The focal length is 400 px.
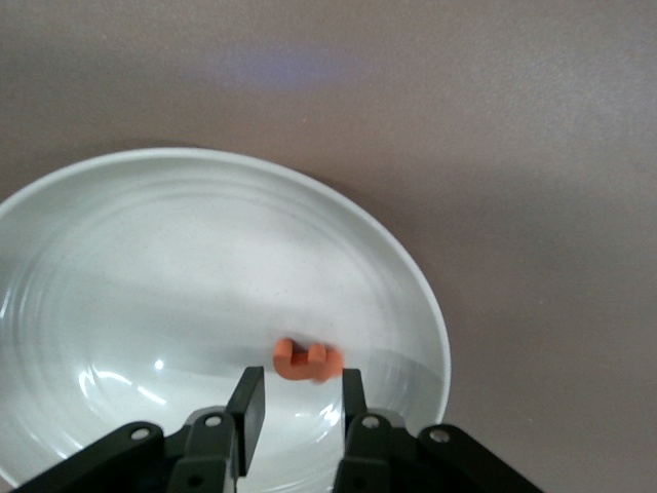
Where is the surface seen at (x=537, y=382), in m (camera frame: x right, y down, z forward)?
(0.102, 0.067, 0.196)

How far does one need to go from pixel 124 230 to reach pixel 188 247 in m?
0.025

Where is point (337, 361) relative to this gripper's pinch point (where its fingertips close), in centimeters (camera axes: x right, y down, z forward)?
(1.4, -0.9, 1.3)

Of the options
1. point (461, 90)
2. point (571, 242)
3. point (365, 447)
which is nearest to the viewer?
point (365, 447)

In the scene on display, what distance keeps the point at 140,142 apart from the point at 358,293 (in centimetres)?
10.2

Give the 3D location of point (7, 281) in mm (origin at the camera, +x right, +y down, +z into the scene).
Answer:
(-125, 13, 152)

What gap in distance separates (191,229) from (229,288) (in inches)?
1.14

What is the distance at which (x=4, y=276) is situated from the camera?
150 millimetres

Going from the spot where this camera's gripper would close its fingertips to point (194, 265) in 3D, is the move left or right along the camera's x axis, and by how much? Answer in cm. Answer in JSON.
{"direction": "left", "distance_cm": 4.5}

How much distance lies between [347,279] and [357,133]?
0.191 ft

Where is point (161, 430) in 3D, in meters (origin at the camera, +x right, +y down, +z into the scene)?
(-0.050, 0.054, 0.116)

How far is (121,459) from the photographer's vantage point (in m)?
0.100

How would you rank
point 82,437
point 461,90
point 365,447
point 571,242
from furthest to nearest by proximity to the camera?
point 82,437 → point 571,242 → point 461,90 → point 365,447

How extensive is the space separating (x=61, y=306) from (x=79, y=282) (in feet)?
0.047

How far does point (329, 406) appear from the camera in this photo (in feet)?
0.623

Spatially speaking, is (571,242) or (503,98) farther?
(571,242)

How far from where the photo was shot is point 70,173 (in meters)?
0.122

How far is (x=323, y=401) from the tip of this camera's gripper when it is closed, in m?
0.029

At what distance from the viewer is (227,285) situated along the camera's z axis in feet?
0.542

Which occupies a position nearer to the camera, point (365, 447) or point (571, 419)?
point (365, 447)

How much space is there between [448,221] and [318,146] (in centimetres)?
6.1

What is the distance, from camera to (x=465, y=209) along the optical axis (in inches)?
6.34

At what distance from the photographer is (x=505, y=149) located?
0.153 meters

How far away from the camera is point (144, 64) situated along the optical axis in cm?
13.6

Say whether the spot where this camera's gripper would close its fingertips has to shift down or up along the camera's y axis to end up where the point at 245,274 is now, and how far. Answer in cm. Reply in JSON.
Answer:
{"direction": "up", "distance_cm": 4.9}

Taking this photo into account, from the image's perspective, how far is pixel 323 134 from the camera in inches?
5.82
